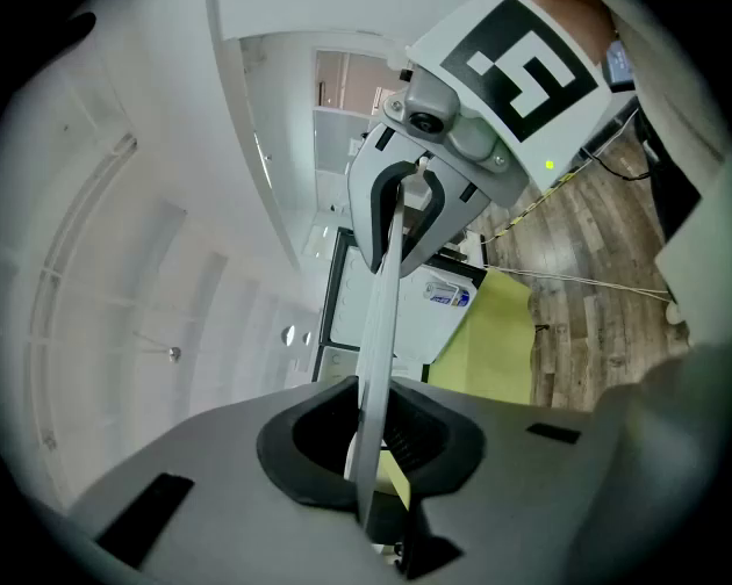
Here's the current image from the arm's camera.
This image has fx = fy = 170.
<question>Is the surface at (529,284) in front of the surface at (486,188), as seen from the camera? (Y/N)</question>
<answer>N</answer>
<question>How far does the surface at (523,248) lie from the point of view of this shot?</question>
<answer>104.7 centimeters</answer>
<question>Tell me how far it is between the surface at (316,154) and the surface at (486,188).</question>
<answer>357.3 centimeters</answer>
